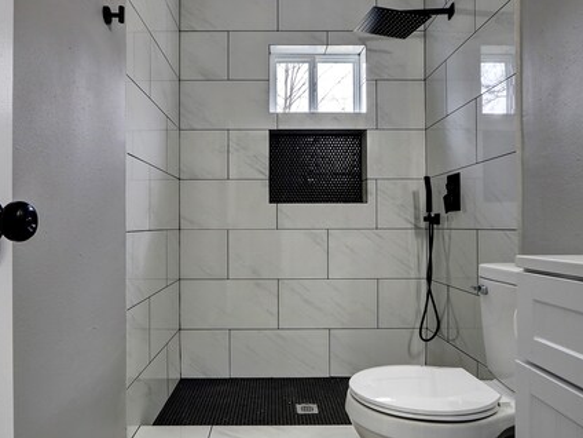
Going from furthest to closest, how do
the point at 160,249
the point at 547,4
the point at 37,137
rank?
1. the point at 160,249
2. the point at 547,4
3. the point at 37,137

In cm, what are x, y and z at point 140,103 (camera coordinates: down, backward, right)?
(-48, -179, -63)

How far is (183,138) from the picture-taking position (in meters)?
2.54

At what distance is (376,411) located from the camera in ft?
4.14

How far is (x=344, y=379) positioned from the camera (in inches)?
99.1

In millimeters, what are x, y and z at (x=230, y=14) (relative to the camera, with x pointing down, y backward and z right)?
(-1208, -2578, -366)

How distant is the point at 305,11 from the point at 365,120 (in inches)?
29.0

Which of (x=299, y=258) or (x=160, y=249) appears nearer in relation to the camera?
(x=160, y=249)

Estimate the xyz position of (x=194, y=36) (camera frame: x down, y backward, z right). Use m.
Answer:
(-1.07, -2.55, -0.57)

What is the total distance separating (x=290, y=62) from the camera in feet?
9.05

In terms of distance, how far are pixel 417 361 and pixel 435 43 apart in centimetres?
180

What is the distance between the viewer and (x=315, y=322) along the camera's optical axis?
100 inches

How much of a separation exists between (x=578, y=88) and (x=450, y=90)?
932 millimetres

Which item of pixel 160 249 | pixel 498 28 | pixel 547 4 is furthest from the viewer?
pixel 160 249

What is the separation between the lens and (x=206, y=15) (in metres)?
2.56

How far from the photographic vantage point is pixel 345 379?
98.9 inches

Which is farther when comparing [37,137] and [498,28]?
[498,28]

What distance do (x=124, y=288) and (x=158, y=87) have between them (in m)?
1.03

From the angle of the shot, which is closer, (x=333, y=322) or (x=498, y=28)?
(x=498, y=28)

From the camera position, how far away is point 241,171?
2.56 meters

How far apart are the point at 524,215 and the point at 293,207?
4.29ft

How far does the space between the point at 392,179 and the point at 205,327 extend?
1403 millimetres

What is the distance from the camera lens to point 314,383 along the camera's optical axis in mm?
2455
